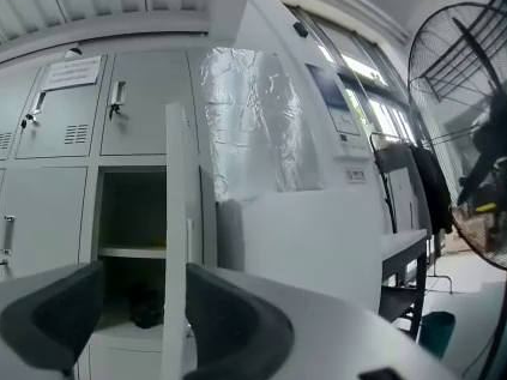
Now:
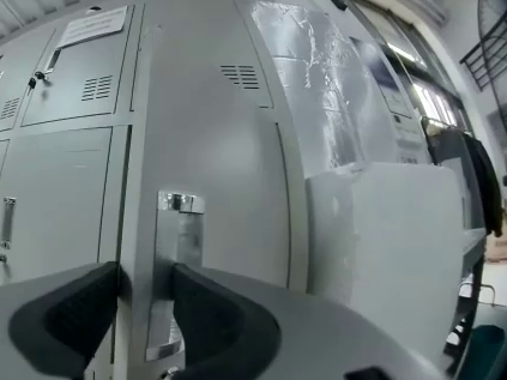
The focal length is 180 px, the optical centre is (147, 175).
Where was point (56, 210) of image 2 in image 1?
[48, 226]
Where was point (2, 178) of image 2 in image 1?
[1, 200]
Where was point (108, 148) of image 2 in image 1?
[84, 183]
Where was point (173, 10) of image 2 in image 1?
[137, 65]
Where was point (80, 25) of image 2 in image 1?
[62, 70]
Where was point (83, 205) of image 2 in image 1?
[67, 222]
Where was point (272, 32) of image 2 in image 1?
[218, 81]
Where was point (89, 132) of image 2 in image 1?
[70, 170]
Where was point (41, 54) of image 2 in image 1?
[28, 92]
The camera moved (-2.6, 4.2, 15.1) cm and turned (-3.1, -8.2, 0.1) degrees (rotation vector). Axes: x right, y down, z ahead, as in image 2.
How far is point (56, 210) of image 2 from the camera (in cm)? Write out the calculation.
Same point in image 1: (48, 226)
Lens distortion: too large to triangulate
Depth ≈ 30.1 cm
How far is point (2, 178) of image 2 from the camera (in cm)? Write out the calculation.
Same point in image 1: (1, 200)
Lens distortion: too large to triangulate
Depth ≈ 35.5 cm
